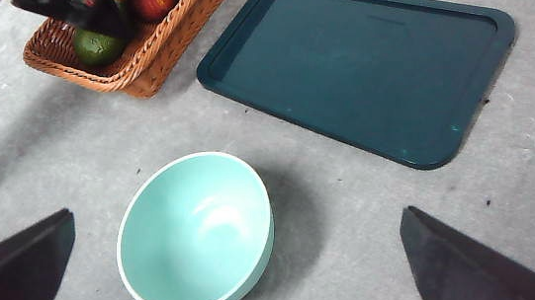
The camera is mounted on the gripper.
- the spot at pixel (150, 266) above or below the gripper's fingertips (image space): below
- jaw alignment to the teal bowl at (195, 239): left by 4 centimeters, down by 16 centimeters
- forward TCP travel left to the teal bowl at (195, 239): 20 centimeters
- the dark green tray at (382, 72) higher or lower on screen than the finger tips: higher
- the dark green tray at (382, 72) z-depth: 39 centimeters
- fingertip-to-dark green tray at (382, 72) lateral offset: right by 13 centimeters
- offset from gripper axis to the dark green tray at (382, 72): right by 13 centimeters, down by 4 centimeters
